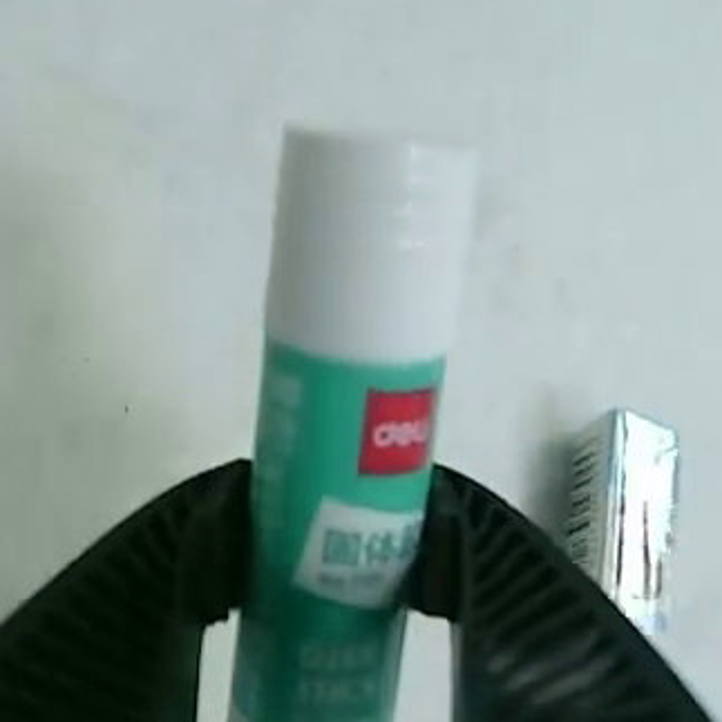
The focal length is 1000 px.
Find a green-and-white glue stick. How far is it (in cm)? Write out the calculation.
Pixel: (345, 483)
Endpoints: (252, 494), (425, 513)
Apparent span = √((425 - 252)² + (513 - 494)²) = 174 px
True span ≈ 2.1 cm
Depth = focal length × true span / apparent span = 1000 × 2.1 / 174 = 12.1 cm
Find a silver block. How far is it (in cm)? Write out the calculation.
Pixel: (624, 510)
Endpoints: (560, 516), (674, 524)
Apparent span = √((674 - 560)² + (524 - 516)²) = 114 px
True span ≈ 2.2 cm
Depth = focal length × true span / apparent span = 1000 × 2.2 / 114 = 19.3 cm
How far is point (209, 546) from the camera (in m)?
0.116
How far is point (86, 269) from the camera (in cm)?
17.9
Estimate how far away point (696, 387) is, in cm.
21.9
